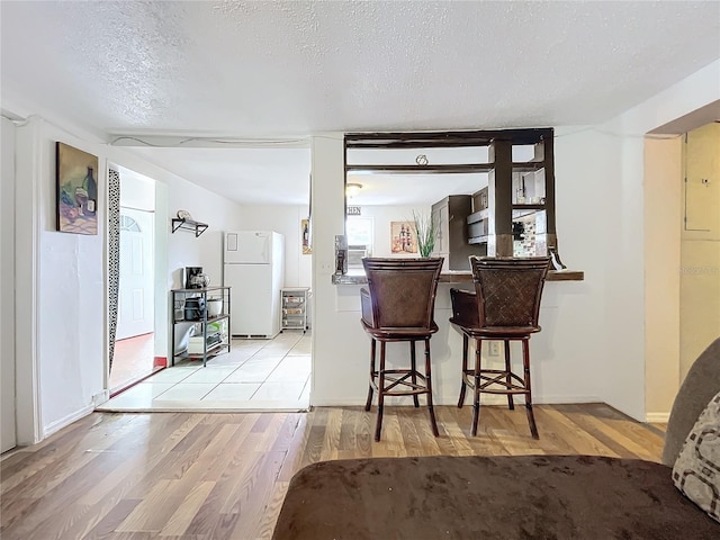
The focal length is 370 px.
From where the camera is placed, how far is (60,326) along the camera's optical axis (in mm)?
2414

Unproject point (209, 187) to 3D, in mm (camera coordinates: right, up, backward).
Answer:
(-1959, 1078, -4785)

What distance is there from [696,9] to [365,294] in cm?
206

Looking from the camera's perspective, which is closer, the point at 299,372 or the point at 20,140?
the point at 20,140

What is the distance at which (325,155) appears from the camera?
9.10 ft

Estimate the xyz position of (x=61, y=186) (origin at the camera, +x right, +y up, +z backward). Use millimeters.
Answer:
(-1943, 545, -2387)

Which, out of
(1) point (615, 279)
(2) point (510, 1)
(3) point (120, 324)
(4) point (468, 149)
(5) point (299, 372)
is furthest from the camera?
(3) point (120, 324)

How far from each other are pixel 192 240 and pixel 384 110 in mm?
3160

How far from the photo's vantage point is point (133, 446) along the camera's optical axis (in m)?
2.16

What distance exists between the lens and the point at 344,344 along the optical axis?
278 cm

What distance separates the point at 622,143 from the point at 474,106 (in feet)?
3.77

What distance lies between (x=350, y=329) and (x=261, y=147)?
5.30 ft

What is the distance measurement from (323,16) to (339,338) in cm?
202

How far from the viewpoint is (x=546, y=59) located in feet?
5.83

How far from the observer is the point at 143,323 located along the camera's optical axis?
595 cm

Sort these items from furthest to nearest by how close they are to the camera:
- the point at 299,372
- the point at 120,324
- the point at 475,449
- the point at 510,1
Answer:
the point at 120,324 → the point at 299,372 → the point at 475,449 → the point at 510,1

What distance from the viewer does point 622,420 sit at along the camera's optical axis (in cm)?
245

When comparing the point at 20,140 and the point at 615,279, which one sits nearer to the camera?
the point at 20,140

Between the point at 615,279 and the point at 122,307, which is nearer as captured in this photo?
the point at 615,279

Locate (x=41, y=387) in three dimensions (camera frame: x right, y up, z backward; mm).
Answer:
(-1963, -723, -2258)

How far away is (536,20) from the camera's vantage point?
1495 mm

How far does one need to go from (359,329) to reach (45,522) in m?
1.91

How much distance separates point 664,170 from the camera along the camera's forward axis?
7.91ft
